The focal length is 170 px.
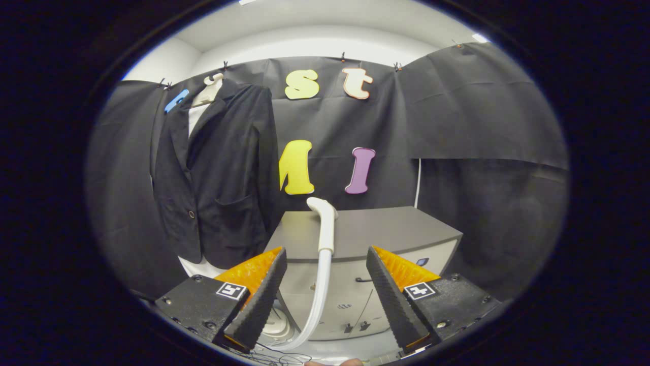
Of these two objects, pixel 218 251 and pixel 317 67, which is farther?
pixel 317 67

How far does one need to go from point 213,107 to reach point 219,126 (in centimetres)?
7.9

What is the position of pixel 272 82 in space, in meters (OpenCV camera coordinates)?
(-0.325, -0.716, 0.732)

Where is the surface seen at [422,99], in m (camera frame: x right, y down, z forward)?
(0.531, -0.584, 0.702)

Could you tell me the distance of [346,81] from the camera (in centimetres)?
78.5

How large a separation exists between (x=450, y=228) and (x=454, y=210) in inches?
13.97

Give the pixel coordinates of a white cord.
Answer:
[418,183]

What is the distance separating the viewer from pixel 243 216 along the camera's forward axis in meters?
0.385

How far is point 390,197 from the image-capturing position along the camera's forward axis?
99.5 centimetres

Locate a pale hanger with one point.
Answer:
[207, 89]

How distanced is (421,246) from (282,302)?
42.4 centimetres

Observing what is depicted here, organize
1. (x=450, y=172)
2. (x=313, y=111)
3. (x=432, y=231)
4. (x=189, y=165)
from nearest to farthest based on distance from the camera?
(x=189, y=165)
(x=432, y=231)
(x=450, y=172)
(x=313, y=111)

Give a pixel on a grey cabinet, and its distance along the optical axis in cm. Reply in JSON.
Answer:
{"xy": [365, 233], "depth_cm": 45.3}

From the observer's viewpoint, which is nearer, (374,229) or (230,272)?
(230,272)

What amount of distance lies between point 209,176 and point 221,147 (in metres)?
0.090

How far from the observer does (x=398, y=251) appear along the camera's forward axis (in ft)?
1.143

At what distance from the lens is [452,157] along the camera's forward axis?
620 millimetres

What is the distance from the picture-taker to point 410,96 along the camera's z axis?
78.2 centimetres

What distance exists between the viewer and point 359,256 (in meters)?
0.339

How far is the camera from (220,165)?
35.8cm

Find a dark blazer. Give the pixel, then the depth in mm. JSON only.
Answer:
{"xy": [216, 178], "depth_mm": 357}
